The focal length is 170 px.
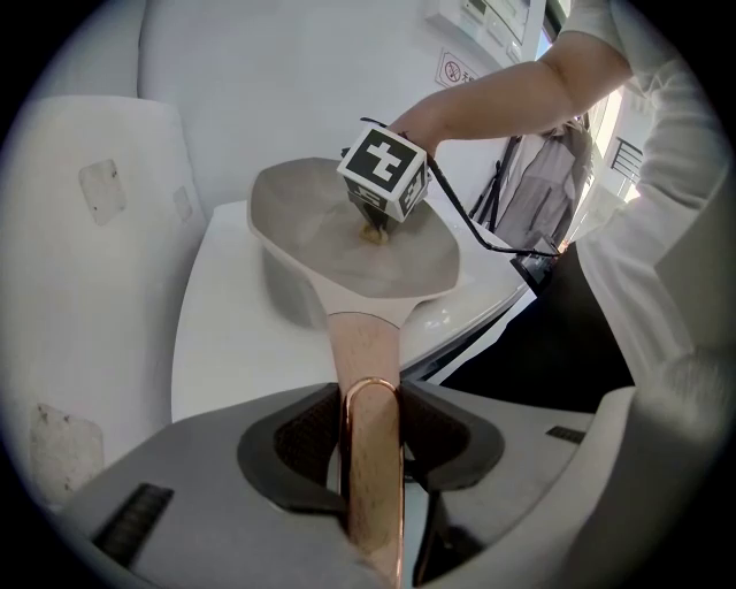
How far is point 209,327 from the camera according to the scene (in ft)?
0.419

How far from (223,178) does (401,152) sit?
384 mm

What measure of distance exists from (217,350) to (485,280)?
15.29 inches

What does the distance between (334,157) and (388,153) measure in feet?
0.954

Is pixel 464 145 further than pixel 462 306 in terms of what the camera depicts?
Yes

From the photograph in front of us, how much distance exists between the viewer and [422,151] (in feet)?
0.468

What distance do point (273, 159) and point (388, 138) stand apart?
30.7 centimetres

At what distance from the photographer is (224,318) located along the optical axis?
138 millimetres

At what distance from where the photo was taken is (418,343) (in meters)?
0.170

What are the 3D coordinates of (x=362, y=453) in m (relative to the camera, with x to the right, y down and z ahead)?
(-0.004, 0.079, 0.067)

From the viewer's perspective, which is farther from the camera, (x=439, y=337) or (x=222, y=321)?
(x=439, y=337)

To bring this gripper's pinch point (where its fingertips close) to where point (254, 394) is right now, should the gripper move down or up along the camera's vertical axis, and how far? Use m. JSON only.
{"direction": "down", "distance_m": 0.023}

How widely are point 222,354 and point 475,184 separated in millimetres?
849

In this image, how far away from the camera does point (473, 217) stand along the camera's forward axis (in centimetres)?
66.0

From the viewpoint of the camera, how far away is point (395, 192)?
15.7 centimetres

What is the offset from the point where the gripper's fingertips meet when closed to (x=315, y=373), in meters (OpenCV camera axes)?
(-0.052, 0.011, 0.019)

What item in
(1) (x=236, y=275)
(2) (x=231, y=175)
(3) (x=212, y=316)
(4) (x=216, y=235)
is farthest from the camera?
(2) (x=231, y=175)

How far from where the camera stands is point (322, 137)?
0.304 metres

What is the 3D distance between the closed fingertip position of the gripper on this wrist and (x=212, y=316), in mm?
168

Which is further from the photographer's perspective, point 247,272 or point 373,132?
point 247,272

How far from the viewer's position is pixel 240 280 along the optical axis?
6.74 inches

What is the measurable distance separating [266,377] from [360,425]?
8.8 cm

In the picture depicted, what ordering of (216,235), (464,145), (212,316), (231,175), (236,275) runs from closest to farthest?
1. (212,316)
2. (236,275)
3. (216,235)
4. (231,175)
5. (464,145)

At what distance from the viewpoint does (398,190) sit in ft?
0.512

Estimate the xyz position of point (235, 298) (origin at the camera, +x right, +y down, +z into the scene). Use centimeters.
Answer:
(-14.1, 0.5, 15.5)

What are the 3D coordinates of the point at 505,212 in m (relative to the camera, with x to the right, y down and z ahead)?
(0.687, -0.415, 0.700)

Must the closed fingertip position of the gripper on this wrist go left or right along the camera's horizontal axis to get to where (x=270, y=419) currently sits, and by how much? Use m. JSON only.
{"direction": "left", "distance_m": 0.040}
